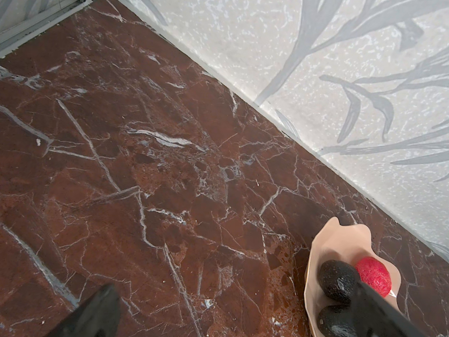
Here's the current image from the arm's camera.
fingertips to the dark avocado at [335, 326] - 35.0 centimeters.
